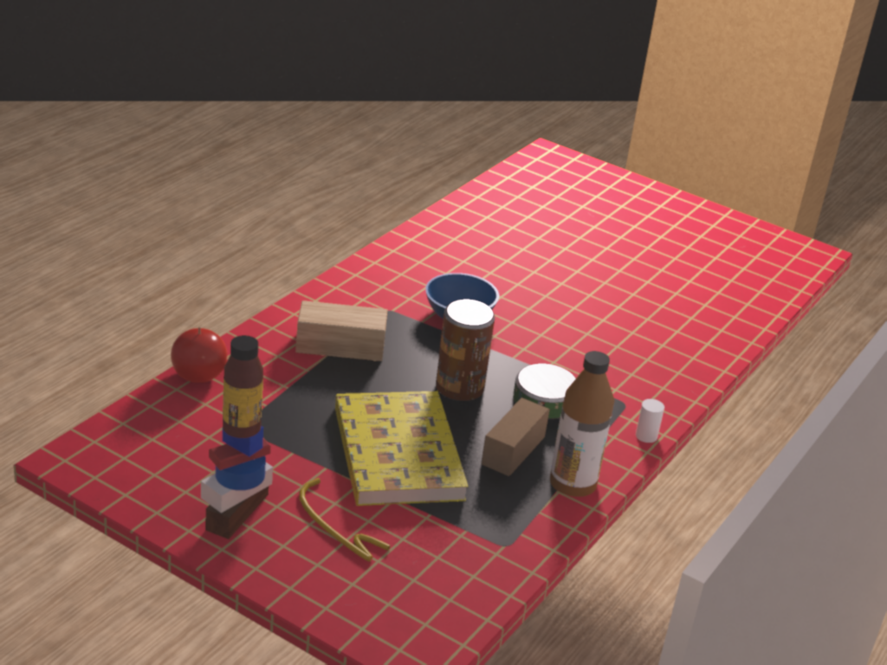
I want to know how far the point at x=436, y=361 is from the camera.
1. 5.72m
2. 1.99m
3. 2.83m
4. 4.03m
2. 1.99m
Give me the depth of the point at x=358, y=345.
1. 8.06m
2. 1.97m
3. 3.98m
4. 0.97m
2. 1.97m
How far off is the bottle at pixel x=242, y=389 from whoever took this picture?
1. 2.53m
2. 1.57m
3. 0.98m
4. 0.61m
2. 1.57m
